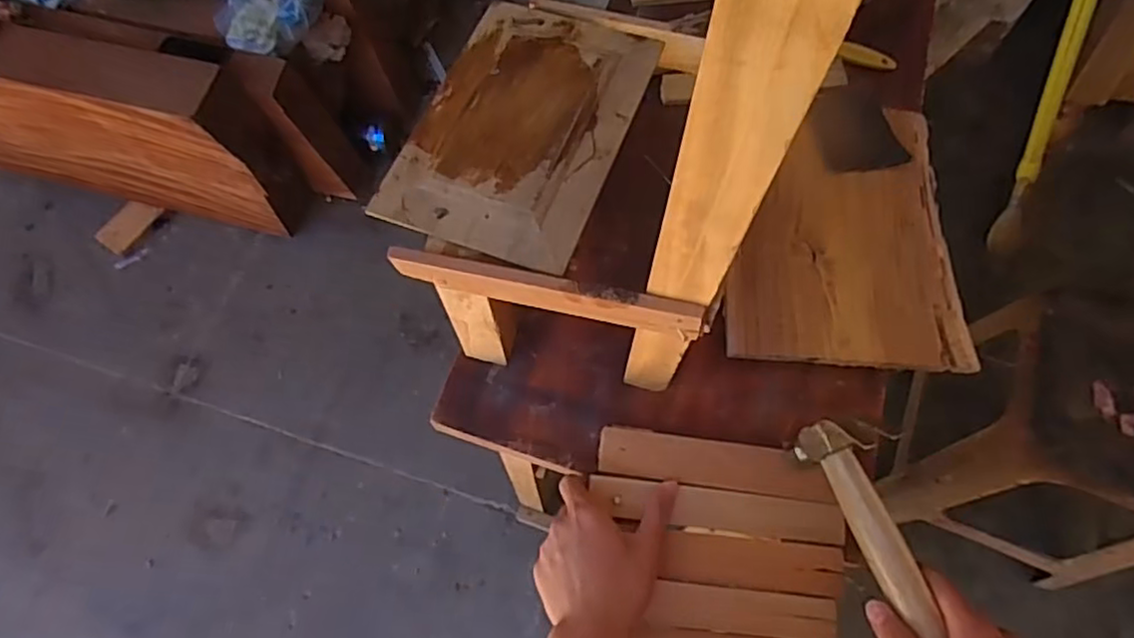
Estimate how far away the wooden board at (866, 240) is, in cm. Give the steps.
Edge pixels: (885, 108), (885, 368)
Real size ≈ 26.6 cm
Size in the image = 368 − 108 = 260 px
Focal length ≈ 670 px
Depth = focal length × real size ÷ size in the image = 670 × 26.6 ÷ 260 = 68.5 cm
